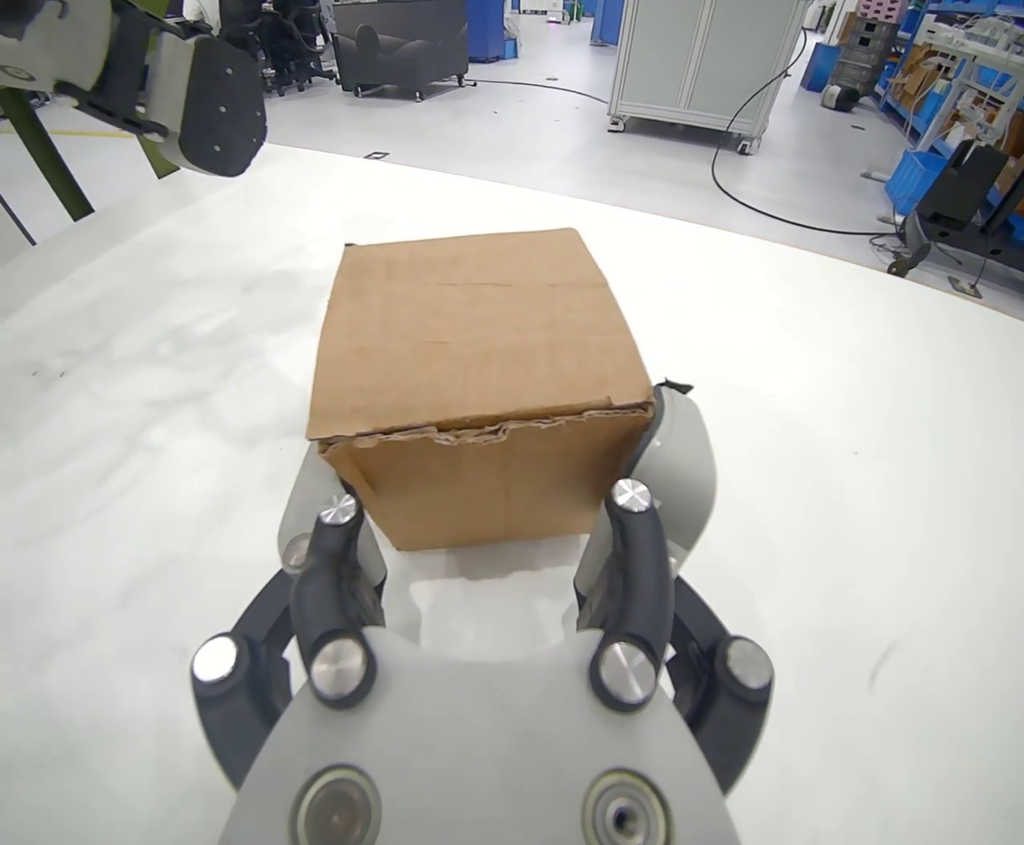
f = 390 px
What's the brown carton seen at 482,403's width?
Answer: 80 mm
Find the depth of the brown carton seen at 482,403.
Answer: 88 mm
